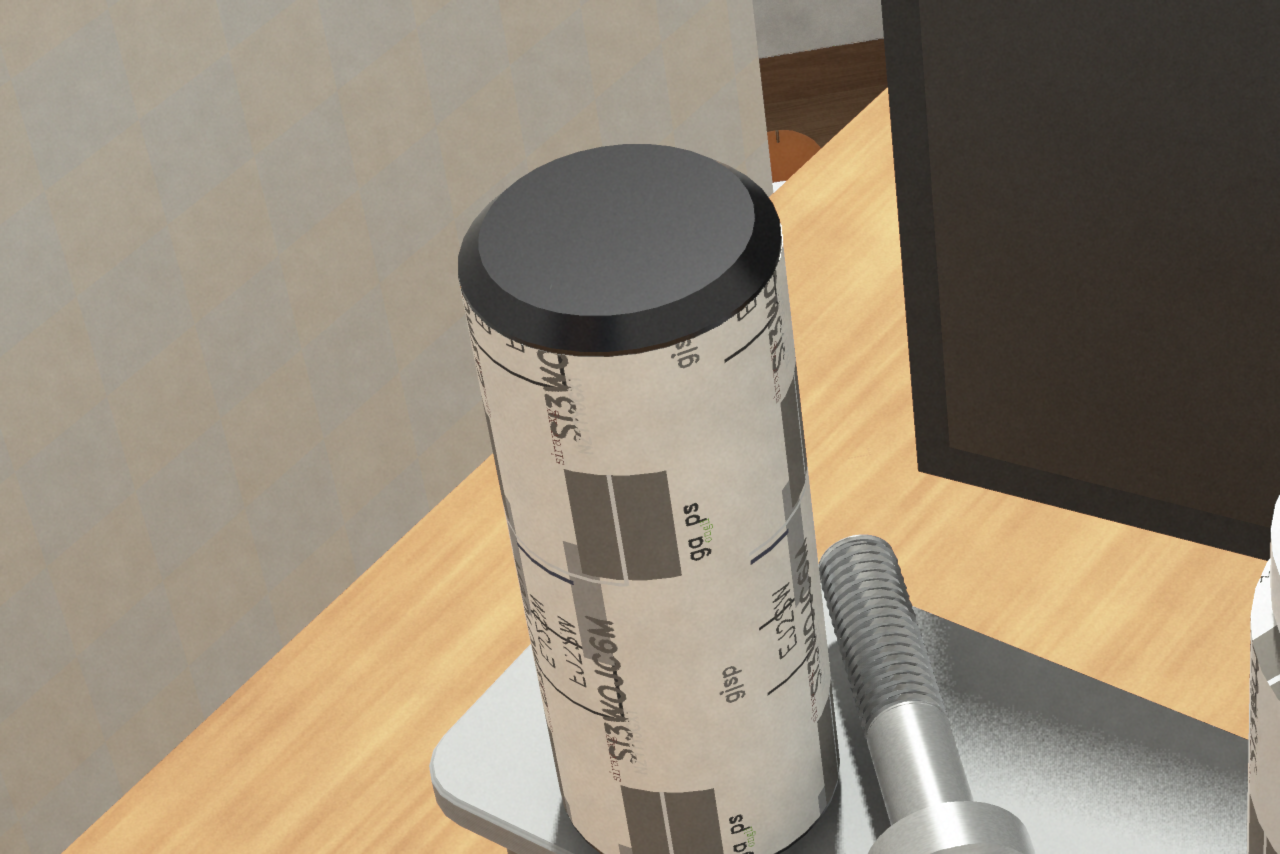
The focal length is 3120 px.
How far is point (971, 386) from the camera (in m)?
0.711
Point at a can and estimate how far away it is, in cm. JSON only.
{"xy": [657, 496], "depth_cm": 50.7}
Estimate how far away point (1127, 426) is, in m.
0.696
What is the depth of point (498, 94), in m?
1.299
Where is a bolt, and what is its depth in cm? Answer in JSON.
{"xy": [905, 711], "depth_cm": 56.8}
